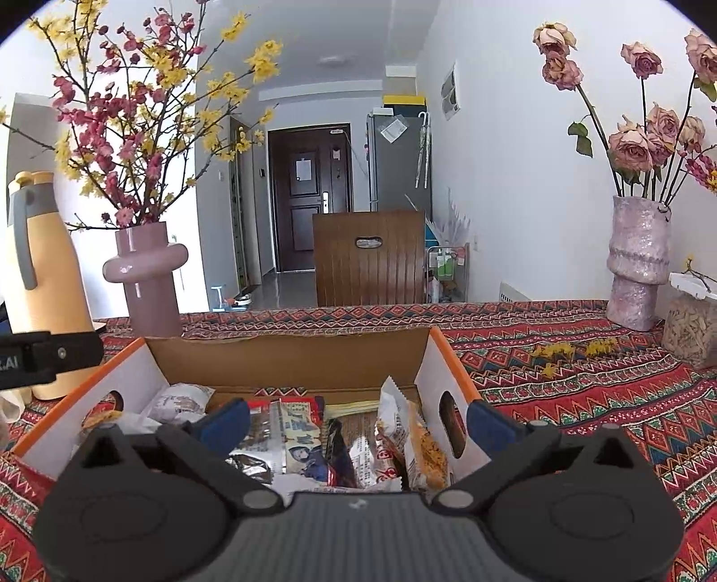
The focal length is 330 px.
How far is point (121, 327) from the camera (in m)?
0.57
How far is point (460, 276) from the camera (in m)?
2.12
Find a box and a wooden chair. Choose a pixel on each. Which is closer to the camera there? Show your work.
Box: pixel (287, 354), depth ≈ 33.1 cm
Wooden chair: pixel (370, 258), depth ≈ 113.1 cm
Comparison: 33.1 < 113.1
Closer: box
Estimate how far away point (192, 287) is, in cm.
261.3
